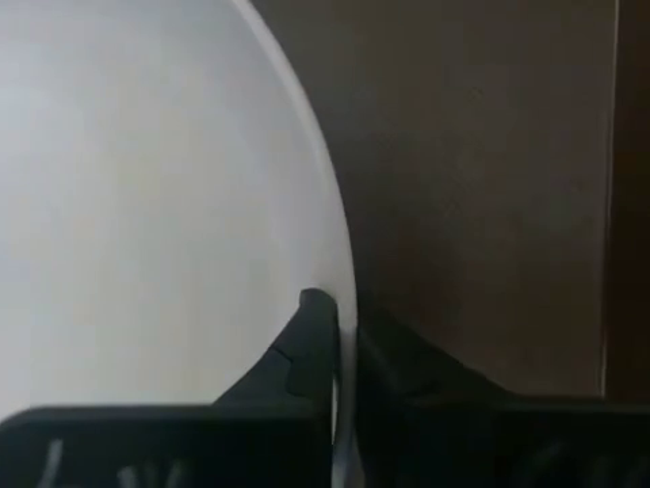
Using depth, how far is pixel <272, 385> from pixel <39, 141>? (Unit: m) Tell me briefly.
0.112 m or so.
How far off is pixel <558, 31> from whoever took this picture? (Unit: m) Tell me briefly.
Approximately 0.108 m.
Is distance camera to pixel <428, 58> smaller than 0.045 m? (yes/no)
no
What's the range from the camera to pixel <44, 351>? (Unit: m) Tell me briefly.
Close to 0.129 m.
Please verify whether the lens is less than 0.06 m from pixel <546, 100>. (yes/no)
no
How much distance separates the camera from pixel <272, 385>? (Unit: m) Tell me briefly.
Somewhere near 0.062 m.
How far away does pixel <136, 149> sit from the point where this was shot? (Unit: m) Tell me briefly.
I'd say 0.120 m.
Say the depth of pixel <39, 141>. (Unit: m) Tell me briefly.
It's roughly 0.124 m from the lens.
